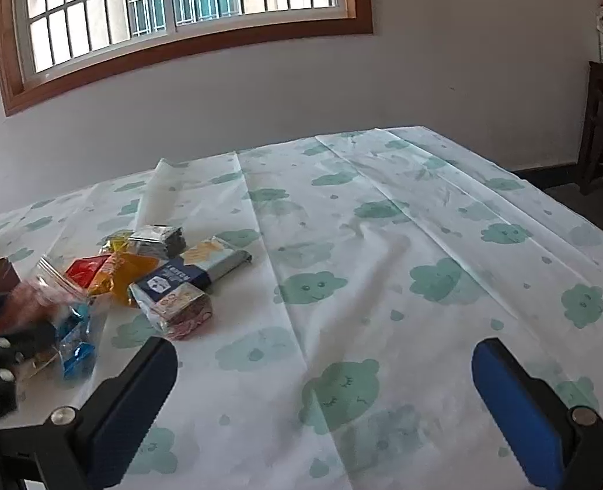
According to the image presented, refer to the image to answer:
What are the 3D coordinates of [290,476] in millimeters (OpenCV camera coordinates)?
(-8, 137, 180)

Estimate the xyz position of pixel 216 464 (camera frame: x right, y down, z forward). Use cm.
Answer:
(-5.5, 13.6, 18.9)

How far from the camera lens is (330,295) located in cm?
31.7

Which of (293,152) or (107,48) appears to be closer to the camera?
(293,152)

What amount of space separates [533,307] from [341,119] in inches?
49.10

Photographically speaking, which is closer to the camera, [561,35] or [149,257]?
[149,257]

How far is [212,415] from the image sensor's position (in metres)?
0.221

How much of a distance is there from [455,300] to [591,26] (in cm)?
226.4

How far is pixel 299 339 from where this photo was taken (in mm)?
276

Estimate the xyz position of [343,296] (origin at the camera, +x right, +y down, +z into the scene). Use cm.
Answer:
(3.7, 4.6, 31.3)

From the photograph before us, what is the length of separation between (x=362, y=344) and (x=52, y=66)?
1.703 m

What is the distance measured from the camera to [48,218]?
1.844 feet

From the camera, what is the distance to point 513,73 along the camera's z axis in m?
1.385

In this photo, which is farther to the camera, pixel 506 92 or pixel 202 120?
pixel 506 92

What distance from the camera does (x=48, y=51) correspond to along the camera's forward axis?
1.139 m

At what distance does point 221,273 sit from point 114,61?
3.902 ft

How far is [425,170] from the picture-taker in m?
0.536

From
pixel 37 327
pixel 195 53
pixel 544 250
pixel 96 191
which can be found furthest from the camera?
pixel 195 53

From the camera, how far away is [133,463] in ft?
0.612

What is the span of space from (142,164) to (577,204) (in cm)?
224.9

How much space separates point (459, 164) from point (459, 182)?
76 mm

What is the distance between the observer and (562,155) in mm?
1684

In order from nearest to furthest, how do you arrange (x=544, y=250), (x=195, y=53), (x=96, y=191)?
(x=544, y=250), (x=96, y=191), (x=195, y=53)
